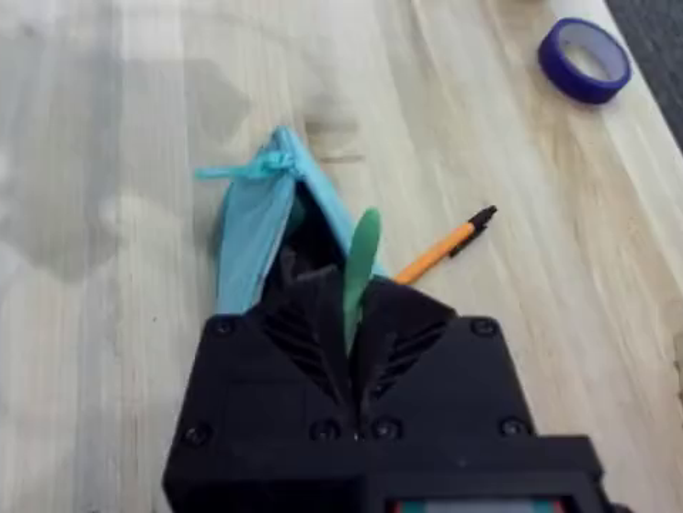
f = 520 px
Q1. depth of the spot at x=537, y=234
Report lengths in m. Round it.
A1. It's 0.44 m away.

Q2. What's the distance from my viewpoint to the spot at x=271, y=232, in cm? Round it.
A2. Maybe 27 cm.

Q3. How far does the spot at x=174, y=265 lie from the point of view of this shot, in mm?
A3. Around 341 mm.

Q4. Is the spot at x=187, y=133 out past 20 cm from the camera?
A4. yes

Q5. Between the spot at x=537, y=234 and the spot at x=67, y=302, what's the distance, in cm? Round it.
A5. Looks like 35 cm.

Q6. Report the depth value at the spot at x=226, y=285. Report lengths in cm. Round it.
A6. Approximately 29 cm.

